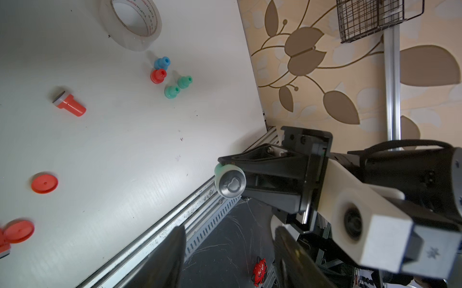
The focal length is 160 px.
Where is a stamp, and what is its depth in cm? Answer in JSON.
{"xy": [230, 183], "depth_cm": 13.4}
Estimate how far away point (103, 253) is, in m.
0.29
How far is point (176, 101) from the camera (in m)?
0.41
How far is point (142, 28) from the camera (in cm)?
34.8
